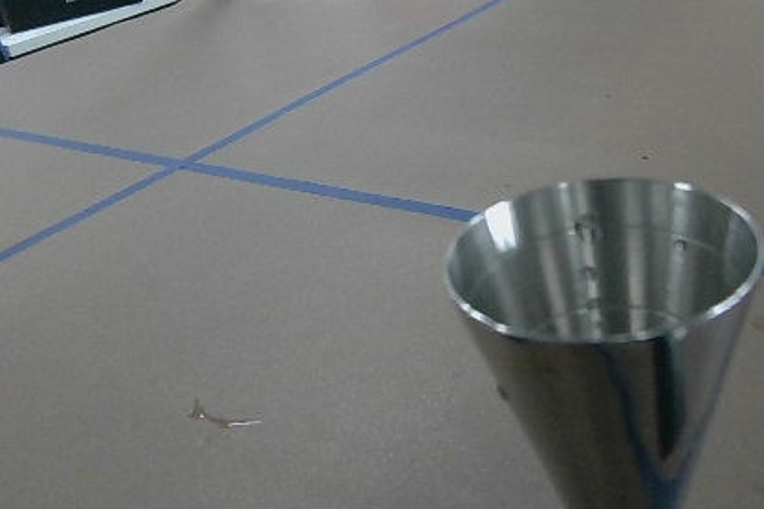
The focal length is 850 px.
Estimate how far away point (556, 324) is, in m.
0.14
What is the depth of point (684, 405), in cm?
12.0
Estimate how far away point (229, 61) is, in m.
0.70
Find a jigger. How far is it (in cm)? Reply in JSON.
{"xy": [600, 292], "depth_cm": 14.6}
